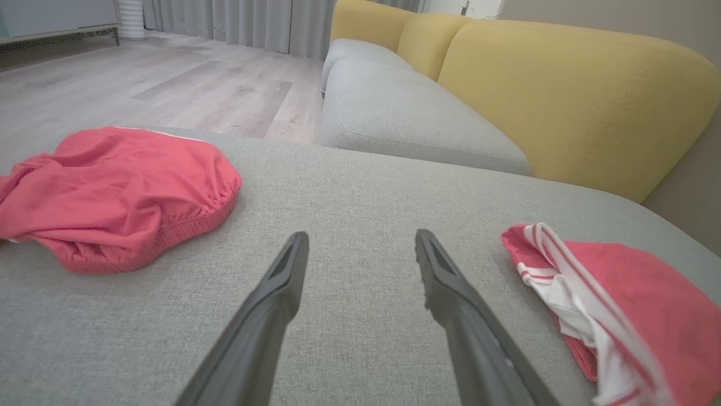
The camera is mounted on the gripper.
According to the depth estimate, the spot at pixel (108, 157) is 11.8 inches from the camera.
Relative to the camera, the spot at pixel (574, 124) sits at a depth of 26.9 inches.
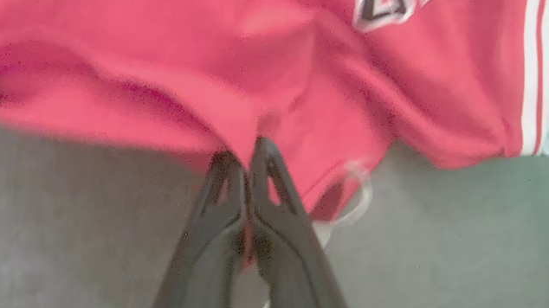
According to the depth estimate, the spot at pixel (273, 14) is 6.6 inches from the camera.
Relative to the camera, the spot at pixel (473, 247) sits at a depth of 9.5 inches.
